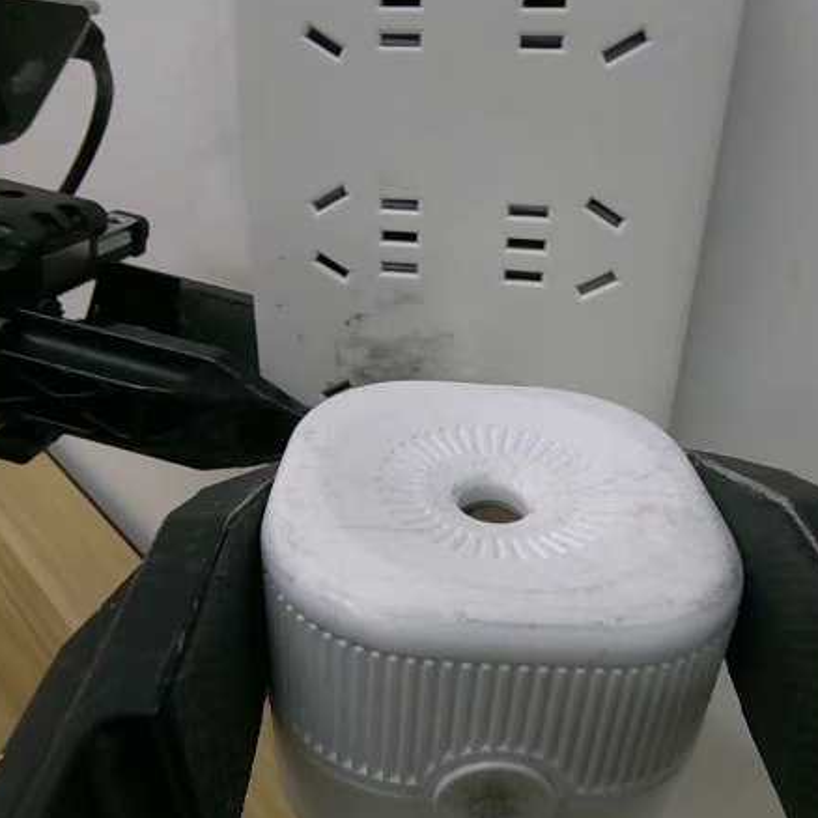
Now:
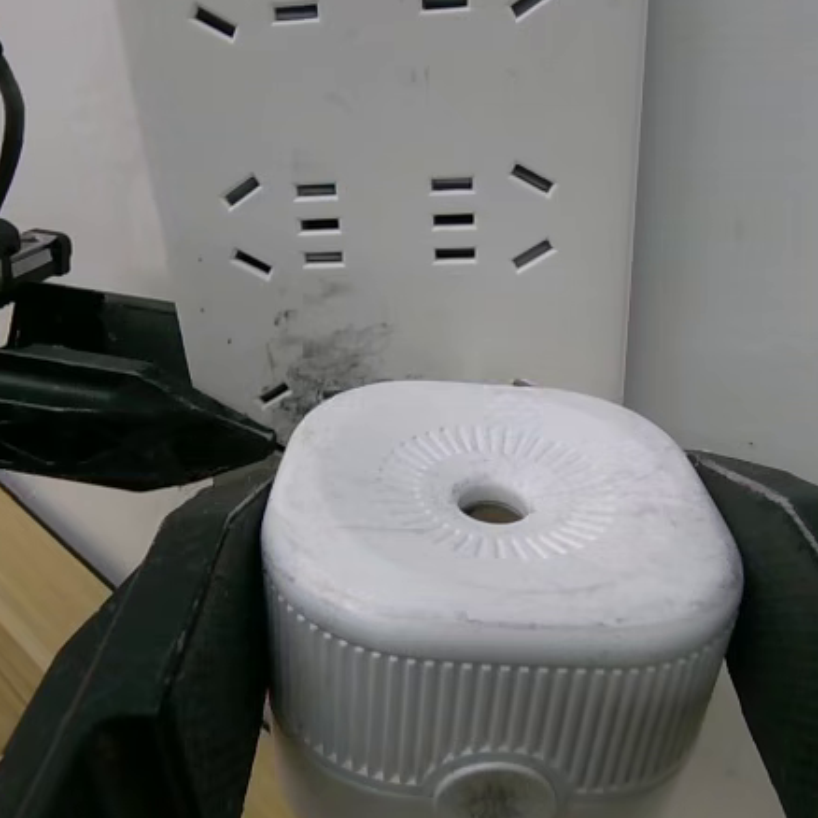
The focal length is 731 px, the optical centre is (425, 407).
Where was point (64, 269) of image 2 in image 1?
[140, 251]
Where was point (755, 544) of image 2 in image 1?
on the gripper
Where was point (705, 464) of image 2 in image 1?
on the gripper
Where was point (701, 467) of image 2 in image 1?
on the gripper
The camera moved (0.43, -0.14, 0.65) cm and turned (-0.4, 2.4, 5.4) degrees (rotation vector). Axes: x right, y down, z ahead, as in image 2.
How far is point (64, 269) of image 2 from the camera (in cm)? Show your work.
Same point in image 1: (140, 251)
Lens distortion: small
Without the rotation = (140, 251) rotated by (0.4, -2.4, -5.4) degrees = (90, 272)
Shift in x = 90 - 64 = 26 px
Pixels from centre = 90 - 425 = -335 px
Depth = (focal length · move right - pixels from centre · move ahead) / shift = (731 · 0.43 - (-335) · 0.65) / 26 = (314.33 - (-217.75)) / 26 = 532.08 / 26 = 20.5 cm
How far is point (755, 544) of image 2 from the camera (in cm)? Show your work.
Same point in image 1: it moves with the camera, so can't triangulate
Estimated depth ≈ 8.2 cm
